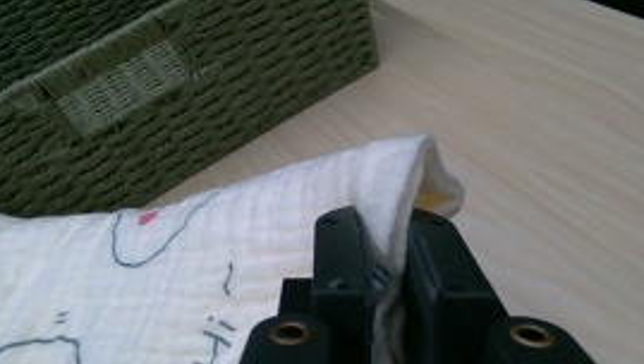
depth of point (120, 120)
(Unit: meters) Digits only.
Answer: 0.350
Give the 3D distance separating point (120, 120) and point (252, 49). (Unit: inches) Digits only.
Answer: 4.1
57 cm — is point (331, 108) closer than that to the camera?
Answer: yes
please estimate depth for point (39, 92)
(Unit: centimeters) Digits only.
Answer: 31.3
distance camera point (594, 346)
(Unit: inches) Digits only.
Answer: 9.8
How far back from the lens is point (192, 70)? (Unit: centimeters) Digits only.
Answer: 36.1
